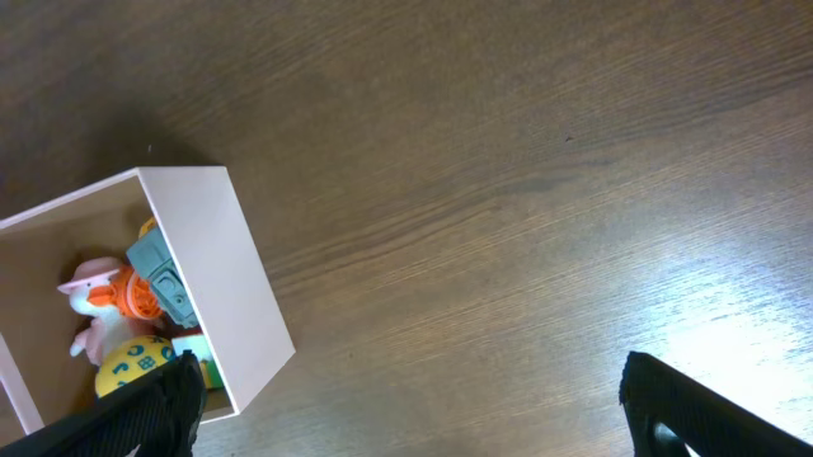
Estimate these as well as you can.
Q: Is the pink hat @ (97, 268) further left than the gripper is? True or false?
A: True.
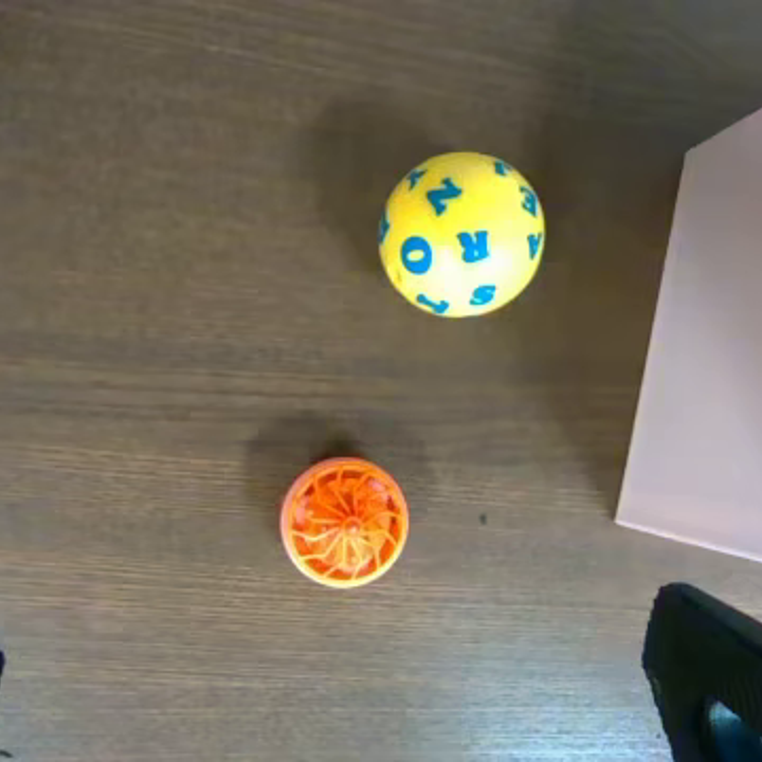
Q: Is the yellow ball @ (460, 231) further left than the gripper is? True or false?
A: False.
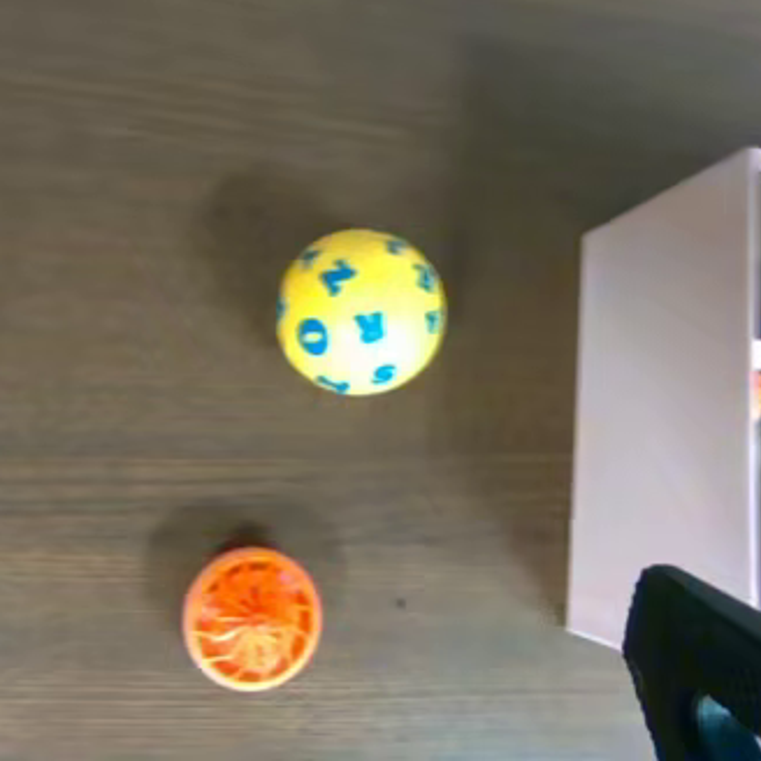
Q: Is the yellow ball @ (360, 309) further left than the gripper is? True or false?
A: False.
